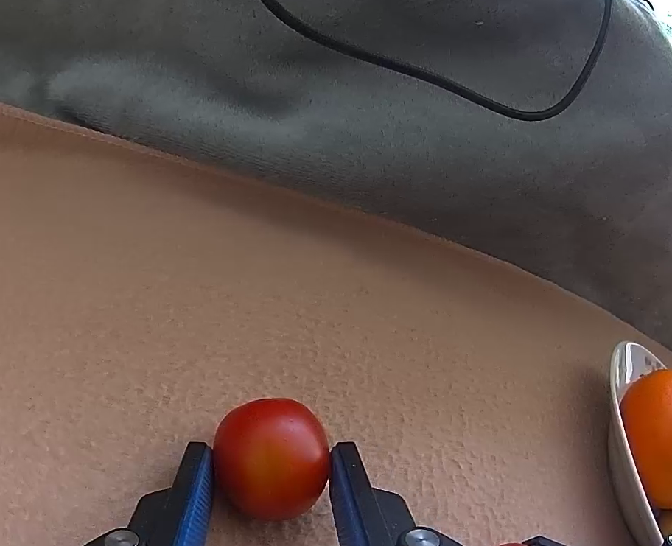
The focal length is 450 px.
For the spot at x=536, y=437 versus the spot at x=277, y=356, closer to the camera is the spot at x=277, y=356.
The distance of the spot at x=476, y=193 from the spot at x=445, y=473 is about thirteen centimetres.
A straight line from the spot at x=277, y=356 to the spot at x=31, y=497 would be nine centimetres long.
Measured from the camera, the spot at x=476, y=193 is twenty-one centimetres away.
